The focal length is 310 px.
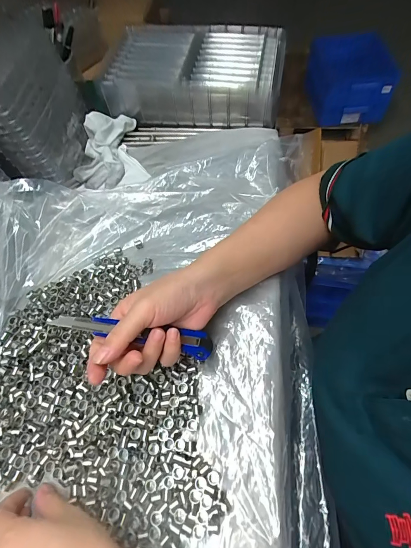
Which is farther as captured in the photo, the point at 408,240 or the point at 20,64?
the point at 20,64

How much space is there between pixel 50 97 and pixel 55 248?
208mm

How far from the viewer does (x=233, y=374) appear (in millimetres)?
315

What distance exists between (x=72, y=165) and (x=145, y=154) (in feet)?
0.358

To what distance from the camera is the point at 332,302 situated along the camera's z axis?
92.3cm

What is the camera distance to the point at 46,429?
0.303 metres

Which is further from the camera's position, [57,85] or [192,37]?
[192,37]

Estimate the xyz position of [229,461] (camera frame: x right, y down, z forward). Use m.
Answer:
(0.022, 0.169, 0.279)

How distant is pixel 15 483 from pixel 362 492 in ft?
0.966

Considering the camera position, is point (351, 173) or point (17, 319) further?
point (17, 319)

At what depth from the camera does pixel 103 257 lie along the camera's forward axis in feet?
1.317

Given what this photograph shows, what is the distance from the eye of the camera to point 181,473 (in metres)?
0.276

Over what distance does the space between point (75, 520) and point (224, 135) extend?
483 mm

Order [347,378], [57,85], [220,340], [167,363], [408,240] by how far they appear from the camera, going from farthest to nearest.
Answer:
[57,85] → [220,340] → [167,363] → [347,378] → [408,240]

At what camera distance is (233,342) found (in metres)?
0.334

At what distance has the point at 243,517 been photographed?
0.838 ft

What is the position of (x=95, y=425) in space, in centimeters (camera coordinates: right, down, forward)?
(-10.5, 14.6, 29.8)

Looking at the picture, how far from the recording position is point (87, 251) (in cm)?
40.8

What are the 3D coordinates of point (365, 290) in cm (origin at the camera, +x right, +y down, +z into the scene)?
(14.2, 1.5, 27.5)

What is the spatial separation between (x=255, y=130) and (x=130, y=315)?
37.3cm

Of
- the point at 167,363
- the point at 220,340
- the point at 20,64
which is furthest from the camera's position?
the point at 20,64

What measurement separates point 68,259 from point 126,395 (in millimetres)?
199

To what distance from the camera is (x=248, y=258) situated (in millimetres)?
318
